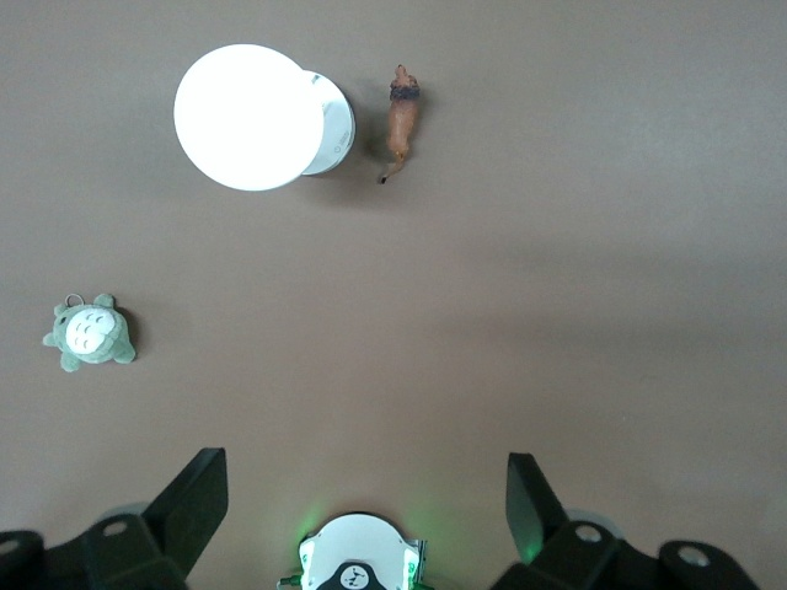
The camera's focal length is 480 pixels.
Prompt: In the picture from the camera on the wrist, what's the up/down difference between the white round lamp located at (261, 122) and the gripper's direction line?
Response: 18.5 cm up

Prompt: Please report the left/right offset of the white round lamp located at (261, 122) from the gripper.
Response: 9.9 cm to the left

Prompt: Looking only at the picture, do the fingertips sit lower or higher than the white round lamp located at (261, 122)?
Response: lower

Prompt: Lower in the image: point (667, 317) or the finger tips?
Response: the finger tips

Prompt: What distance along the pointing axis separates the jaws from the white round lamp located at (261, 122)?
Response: 23.1 cm

